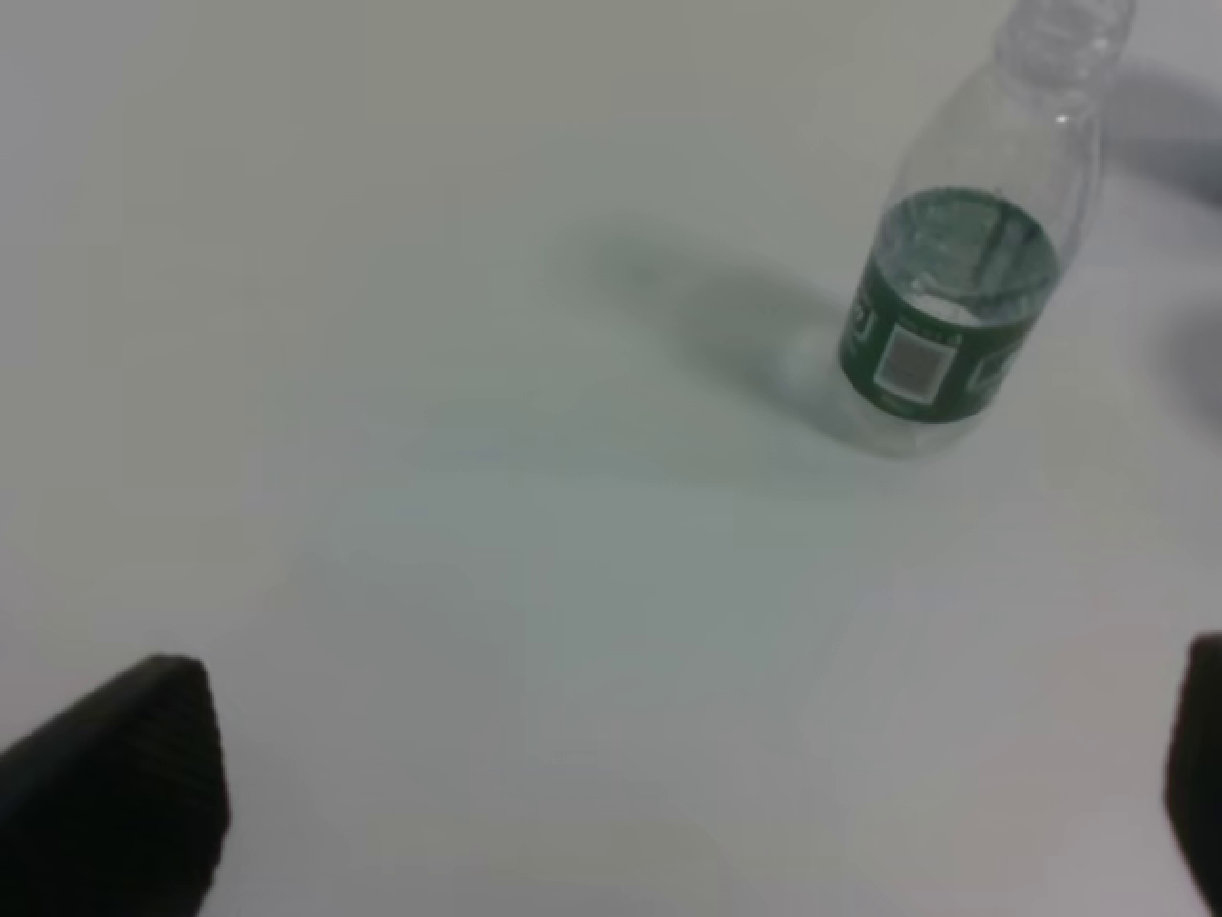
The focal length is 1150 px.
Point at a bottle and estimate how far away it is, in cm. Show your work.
Position in the image: (986, 218)
Opposite edges: (896, 185), (1075, 252)
Size in pixels = sqrt((1075 - 896)^2 + (252 - 185)^2) = 191 px
Real size ≈ 5.8 cm
Depth = focal length * real size / size in pixels = 1150 * 5.8 / 191 = 34.9 cm
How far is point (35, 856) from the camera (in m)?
0.093
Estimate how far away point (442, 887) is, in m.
0.339
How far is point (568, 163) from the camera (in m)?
0.512
